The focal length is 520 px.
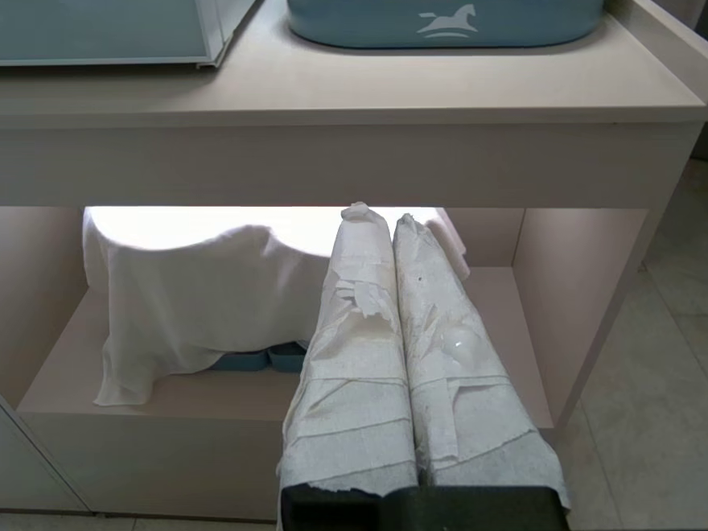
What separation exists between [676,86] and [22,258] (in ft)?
2.883

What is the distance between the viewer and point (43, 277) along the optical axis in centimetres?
85.1

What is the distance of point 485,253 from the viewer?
1.013 m

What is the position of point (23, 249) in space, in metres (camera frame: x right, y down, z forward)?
(-0.515, -0.026, 0.802)

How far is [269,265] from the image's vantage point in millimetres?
706

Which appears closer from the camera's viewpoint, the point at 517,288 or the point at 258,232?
the point at 258,232

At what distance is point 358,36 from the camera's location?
52.0 cm

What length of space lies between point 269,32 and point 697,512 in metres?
1.199

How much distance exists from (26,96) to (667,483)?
129.9 centimetres

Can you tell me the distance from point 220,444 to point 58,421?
254 mm

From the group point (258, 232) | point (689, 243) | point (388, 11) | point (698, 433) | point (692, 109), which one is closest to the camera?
point (692, 109)

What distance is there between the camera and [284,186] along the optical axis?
1.629 feet

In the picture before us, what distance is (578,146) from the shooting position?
1.494 ft

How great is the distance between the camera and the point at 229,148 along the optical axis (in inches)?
18.42

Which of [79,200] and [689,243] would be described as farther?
[689,243]

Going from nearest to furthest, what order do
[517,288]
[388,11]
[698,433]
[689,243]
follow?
[388,11] < [517,288] < [698,433] < [689,243]

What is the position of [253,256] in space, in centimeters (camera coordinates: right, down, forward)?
(-13.7, -1.3, 70.9)

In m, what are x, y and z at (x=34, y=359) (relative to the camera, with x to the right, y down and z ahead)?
(-0.518, 0.152, 0.833)

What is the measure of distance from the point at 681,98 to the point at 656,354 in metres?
1.080

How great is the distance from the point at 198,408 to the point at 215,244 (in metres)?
0.267

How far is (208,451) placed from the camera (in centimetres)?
84.7

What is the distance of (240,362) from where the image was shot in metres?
0.824

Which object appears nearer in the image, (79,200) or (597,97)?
(597,97)
